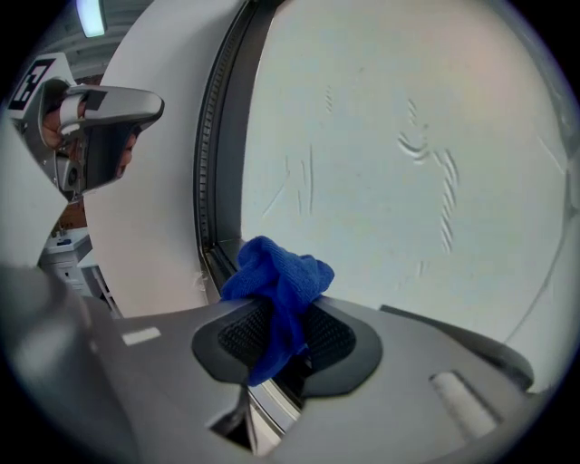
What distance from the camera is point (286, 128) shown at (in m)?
0.16

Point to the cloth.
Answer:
[277,281]

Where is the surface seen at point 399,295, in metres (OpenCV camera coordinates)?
(0.084, 0.053, 0.083)

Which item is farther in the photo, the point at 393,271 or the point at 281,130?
the point at 281,130

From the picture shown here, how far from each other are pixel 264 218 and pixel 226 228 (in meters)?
0.11

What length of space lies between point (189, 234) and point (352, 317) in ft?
1.27

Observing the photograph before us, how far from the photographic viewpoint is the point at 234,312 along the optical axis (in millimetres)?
70

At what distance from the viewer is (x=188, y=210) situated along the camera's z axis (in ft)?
0.96

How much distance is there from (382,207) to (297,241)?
0.331ft

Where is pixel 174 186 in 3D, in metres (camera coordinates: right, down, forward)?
(-0.273, -0.099, 0.258)

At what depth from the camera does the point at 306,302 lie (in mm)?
91

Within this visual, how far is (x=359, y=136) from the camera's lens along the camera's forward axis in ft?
0.31

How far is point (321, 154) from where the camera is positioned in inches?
4.99

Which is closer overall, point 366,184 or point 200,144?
point 366,184

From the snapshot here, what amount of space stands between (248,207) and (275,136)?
13.7 centimetres

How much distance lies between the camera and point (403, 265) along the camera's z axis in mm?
81

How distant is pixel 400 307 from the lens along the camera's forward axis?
8.2 centimetres

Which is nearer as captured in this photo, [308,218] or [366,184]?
[366,184]
